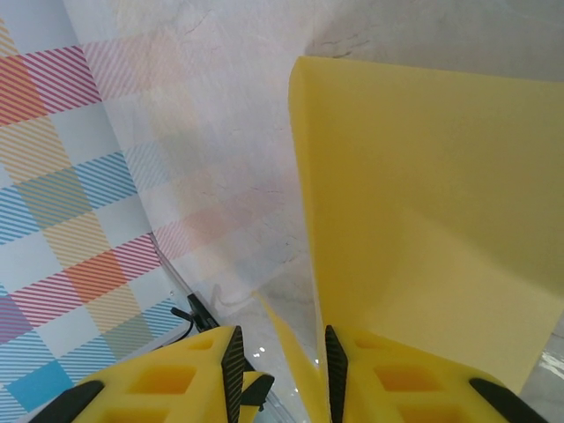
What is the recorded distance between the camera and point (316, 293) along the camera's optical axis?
183 millimetres

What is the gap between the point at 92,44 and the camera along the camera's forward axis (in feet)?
1.35

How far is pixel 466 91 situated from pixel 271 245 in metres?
0.15

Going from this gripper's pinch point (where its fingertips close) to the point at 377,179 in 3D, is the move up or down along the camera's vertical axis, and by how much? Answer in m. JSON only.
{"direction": "up", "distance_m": 0.046}

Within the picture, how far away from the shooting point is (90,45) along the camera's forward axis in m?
0.42

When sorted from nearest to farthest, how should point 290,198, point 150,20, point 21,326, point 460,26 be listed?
point 460,26, point 290,198, point 150,20, point 21,326

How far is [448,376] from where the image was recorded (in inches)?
2.49

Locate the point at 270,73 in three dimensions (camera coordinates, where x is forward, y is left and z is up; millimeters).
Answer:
(144, 3, 58)

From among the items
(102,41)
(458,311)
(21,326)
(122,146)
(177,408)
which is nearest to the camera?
(177,408)

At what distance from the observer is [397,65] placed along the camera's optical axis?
94 mm

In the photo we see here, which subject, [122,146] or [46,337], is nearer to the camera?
[122,146]

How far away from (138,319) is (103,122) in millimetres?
415

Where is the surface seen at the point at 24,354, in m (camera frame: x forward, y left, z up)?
(0.629, 0.465, -0.260)

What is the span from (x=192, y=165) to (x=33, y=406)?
0.70 meters

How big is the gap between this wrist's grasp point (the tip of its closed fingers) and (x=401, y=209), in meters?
0.05

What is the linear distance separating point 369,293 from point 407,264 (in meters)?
0.03

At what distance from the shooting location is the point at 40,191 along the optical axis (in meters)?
0.56

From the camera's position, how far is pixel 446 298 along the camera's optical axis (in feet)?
0.35

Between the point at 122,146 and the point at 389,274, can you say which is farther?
the point at 122,146

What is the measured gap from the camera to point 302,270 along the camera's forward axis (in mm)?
193

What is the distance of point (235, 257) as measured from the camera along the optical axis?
0.28 metres

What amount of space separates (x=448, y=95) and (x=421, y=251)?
4.7cm

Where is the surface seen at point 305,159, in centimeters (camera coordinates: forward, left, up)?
(14.2, -1.1, 2.2)

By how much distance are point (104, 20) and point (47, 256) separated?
17.71 inches

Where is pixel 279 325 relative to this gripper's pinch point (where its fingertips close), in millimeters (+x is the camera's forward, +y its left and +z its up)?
(167, 0, -50)

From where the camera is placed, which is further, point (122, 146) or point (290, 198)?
point (122, 146)

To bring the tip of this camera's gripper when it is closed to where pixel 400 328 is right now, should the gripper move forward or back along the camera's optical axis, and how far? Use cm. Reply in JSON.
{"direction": "forward", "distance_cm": 3.7}
